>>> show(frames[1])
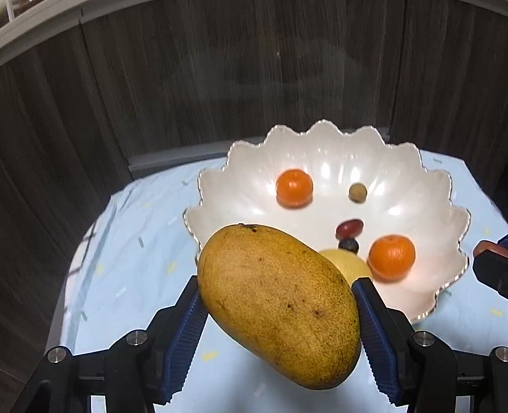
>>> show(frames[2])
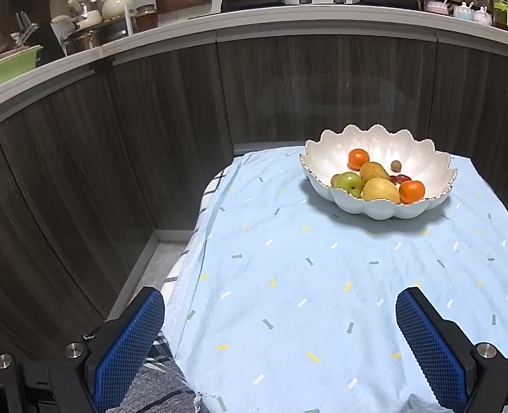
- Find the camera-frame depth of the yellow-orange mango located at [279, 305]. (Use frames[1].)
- 93 mm
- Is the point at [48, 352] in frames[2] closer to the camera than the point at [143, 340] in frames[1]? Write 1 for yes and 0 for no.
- 0
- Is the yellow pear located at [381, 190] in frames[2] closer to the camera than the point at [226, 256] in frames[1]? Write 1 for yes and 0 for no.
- 0
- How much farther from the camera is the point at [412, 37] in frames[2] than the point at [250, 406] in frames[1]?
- 369 mm
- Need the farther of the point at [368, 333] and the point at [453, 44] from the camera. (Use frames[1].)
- the point at [453, 44]
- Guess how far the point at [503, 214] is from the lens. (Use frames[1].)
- 620 mm
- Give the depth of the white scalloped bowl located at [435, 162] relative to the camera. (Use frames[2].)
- 471 mm
